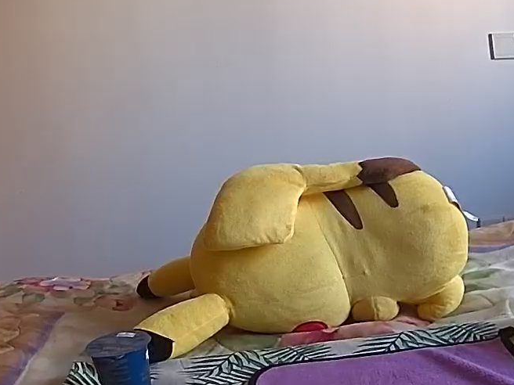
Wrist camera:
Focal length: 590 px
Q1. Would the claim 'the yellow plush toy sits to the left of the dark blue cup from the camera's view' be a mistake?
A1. yes

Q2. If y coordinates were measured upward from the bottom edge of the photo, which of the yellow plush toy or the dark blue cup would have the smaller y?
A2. the dark blue cup

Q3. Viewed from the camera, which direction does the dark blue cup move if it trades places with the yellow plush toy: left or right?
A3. right

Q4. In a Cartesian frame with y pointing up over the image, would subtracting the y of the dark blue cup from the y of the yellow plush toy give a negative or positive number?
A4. positive

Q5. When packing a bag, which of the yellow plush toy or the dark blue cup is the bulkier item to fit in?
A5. the yellow plush toy

